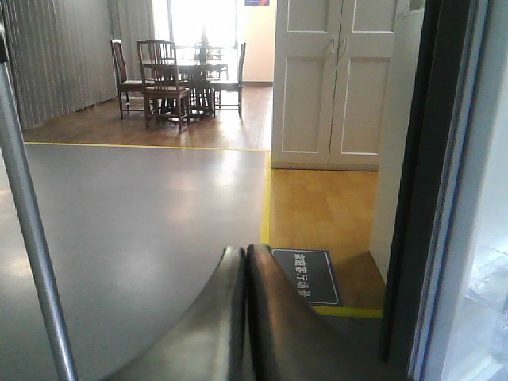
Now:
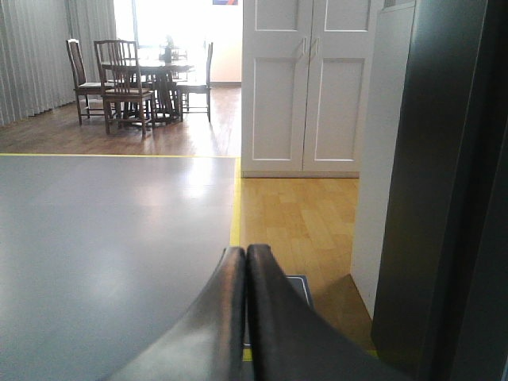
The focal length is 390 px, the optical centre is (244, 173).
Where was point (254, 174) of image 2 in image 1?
[283, 165]
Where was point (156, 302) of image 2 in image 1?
[197, 266]
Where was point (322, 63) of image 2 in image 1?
[350, 62]
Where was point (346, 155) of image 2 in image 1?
[371, 149]
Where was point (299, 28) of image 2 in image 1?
[328, 29]
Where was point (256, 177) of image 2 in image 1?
[285, 168]
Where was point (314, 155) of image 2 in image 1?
[340, 148]
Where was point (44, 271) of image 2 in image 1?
[101, 239]
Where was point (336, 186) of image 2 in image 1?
[360, 177]
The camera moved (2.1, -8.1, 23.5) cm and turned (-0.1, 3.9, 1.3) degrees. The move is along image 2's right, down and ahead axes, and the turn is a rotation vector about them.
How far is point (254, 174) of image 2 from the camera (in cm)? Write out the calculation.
Match in image 1: (283, 165)
Lens distortion: small
Corrected for the turn = (283, 165) rotated by (0.1, -3.9, -1.3) degrees = (256, 164)
Disparity in y = 164 − 174 = -10 px
Pixels from centre = 164 − 173 = -9 px
Depth = (focal length × move down − pixels from centre × move ahead) / disparity = (390 × (-8.1) − (-9) × 23.5) / (-10) = (-3159 − (-211.5)) / (-10) = -2947.5 / (-10) = 294.8 cm
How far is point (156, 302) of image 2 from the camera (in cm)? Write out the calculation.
Match in image 1: (197, 266)
Lens distortion: small
Corrected for the turn = (197, 266) rotated by (0.1, -3.9, -1.3) degrees = (172, 268)
Disparity in y = 268 − 302 = -34 px
Pixels from centre = 268 − 173 = 95 px
Depth = (focal length × move down − pixels from centre × move ahead) / disparity = (390 × (-8.1) − 95 × 23.5) / (-34) = (-3159 − 2232.5) / (-34) = -5391.5 / (-34) = 158.6 cm
